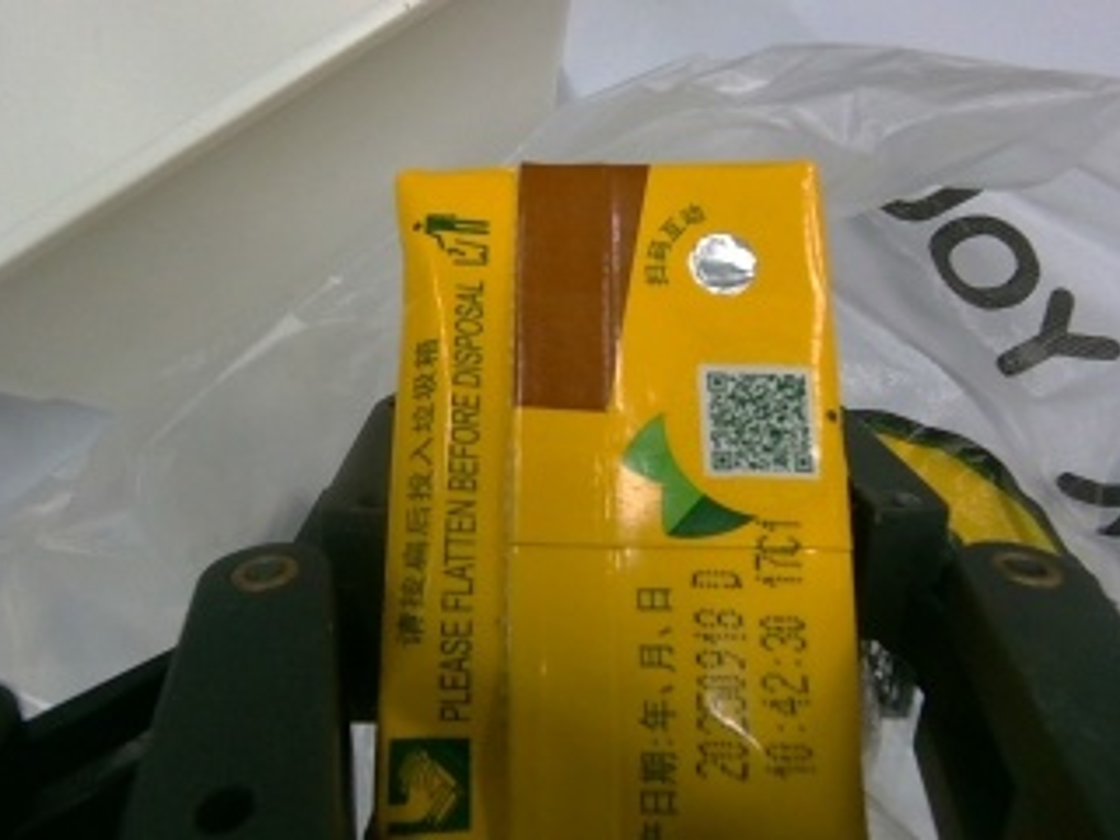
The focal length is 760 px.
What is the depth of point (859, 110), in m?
0.12
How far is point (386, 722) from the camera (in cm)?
7.2
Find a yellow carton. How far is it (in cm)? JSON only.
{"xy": [617, 684], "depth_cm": 7.1}
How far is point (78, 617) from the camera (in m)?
0.15
